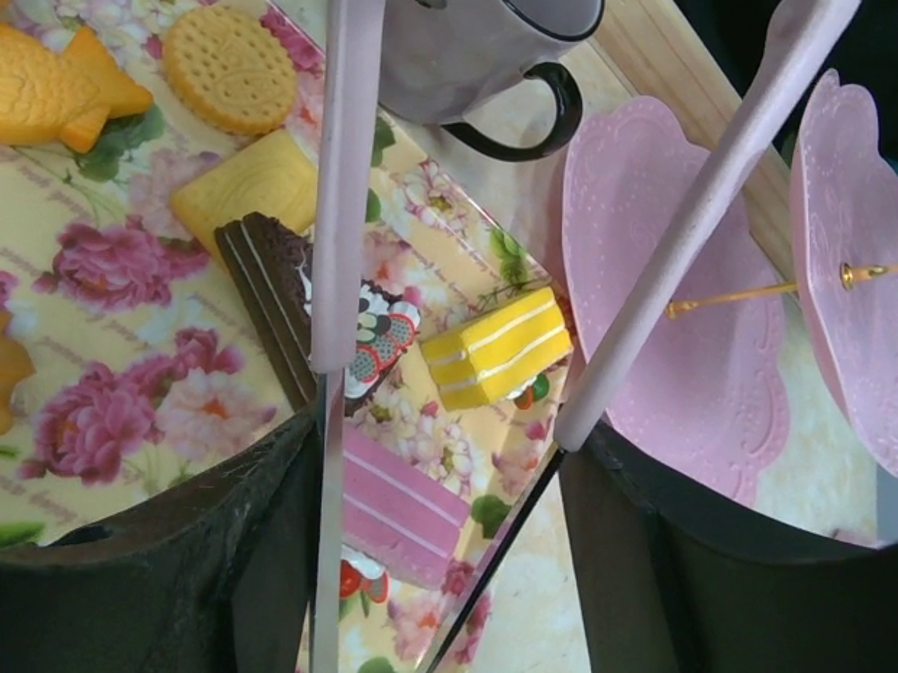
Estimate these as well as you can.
- end effector to the pink cake slice axial: 1.0 centimetres
- fingertip-to-flower-patterned tray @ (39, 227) distance: 13.7 centimetres
- distance, fingertips to the yellow cake @ (487, 358): 10.7 centimetres
